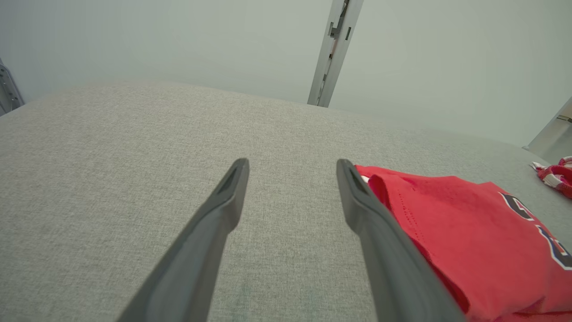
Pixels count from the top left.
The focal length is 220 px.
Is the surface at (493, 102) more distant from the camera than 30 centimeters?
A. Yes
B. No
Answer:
A
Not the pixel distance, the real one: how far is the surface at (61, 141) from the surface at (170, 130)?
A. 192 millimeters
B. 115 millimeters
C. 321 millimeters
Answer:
B
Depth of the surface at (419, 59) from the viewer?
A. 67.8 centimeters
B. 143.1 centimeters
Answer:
A
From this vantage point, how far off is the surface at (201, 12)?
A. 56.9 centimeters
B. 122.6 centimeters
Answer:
A
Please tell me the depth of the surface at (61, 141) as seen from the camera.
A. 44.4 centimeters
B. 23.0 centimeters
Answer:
B
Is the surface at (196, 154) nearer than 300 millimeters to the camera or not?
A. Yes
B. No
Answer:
A
